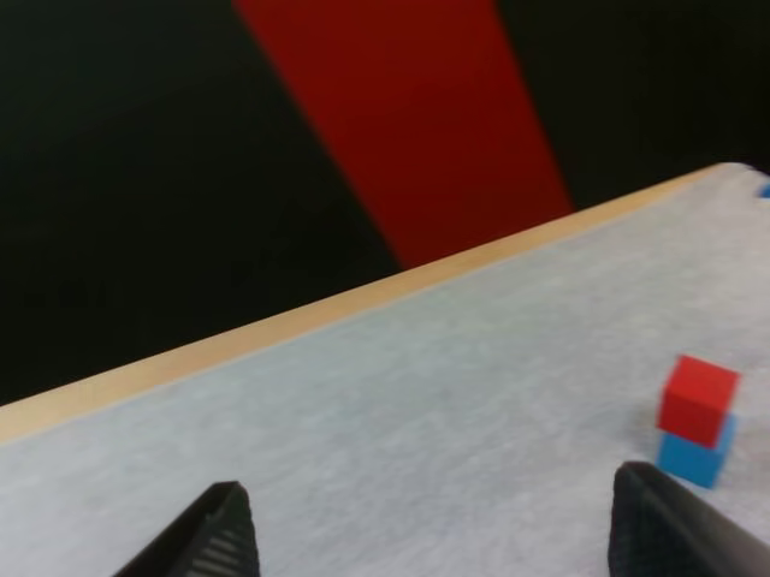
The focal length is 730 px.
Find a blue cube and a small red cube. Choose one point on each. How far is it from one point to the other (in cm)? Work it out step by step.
Blue cube: at (682, 457), depth ≈ 50.6 cm
Small red cube: at (699, 391), depth ≈ 47.5 cm
Offset in the image plane ≈ 4.9 cm
Depth offset = 50.6 − 47.5 = 3.1 cm
Distance = √(offset in the image plane² + depth offset²) = √(4.9² + 3.1²) = 5.8 cm
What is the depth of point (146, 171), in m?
0.865
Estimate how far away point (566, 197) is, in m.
1.188
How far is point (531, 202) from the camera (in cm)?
116.6
